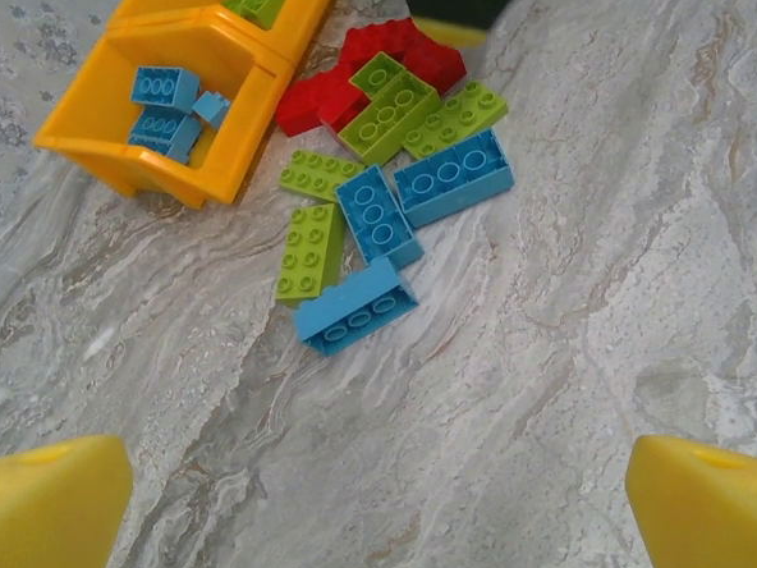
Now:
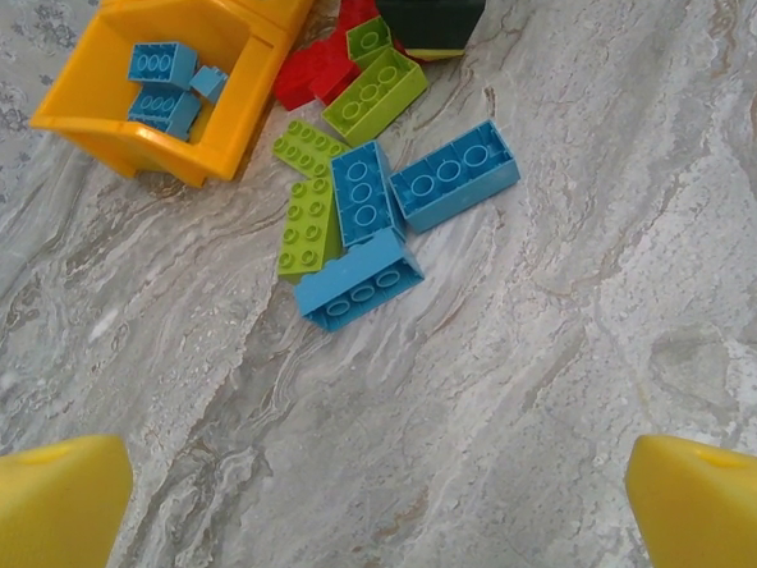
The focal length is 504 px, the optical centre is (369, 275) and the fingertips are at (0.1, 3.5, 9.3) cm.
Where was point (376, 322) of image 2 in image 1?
[372, 347]
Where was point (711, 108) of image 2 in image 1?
[693, 152]
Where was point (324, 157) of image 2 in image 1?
[337, 178]
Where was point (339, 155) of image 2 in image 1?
[346, 180]
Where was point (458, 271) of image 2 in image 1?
[452, 301]
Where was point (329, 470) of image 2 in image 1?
[323, 493]
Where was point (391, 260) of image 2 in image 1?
[388, 287]
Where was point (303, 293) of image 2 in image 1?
[302, 318]
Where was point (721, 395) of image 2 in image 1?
[701, 428]
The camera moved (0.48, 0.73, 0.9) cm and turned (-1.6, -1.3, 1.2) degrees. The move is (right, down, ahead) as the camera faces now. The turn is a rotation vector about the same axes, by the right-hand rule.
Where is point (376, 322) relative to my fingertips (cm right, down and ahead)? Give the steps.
In image 1: (372, 347)
Lens distortion: small
Without the rotation = (372, 347) rotated by (1.6, 1.3, -1.2) degrees = (385, 333)
Disparity in y = 333 - 322 = 11 px
Pixels from centre = 333 - 275 = 58 px
Depth = (focal length * move down - pixels from centre * move ahead) / disparity = (504 * 0.73 - 58 * 0.9) / 11 = (367.92 - 52.2) / 11 = 315.72 / 11 = 28.7 cm
Right of the camera = (x - centre x) * depth / focal length = (376 - 369) * 28.7 / 504 = 0.4 cm
Down from the camera = (y - centre y) * depth / focal length = (322 - 275) * 28.7 / 504 = 2.7 cm
From the fingertips = (right, down, depth) - fingertips = (0.4, 2.7, 28.7) - (0.1, 3.5, 9.3) = (0.3, -0.8, 19.4) cm
Between the fingers? no
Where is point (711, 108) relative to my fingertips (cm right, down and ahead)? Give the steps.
In image 1: (693, 152)
Lens distortion: small
Without the rotation = (693, 152) rotated by (1.6, 1.3, -1.2) degrees = (709, 128)
Disparity in y = 128 - 108 = 20 px
Pixels from centre = 128 - 275 = -147 px
Depth = (focal length * move down - pixels from centre * move ahead) / disparity = (504 * 0.73 - (-147) * 0.9) / 20 = (367.92 - (-132.3)) / 20 = 500.22 / 20 = 25.0 cm
Right of the camera ≈ 17.2 cm
Down from the camera ≈ -8.5 cm
From the fingertips = (right, down, depth) - fingertips = (17.2, -8.5, 25.0) - (0.1, 3.5, 9.3) = (17.1, -12.0, 15.7) cm
Between the fingers? no
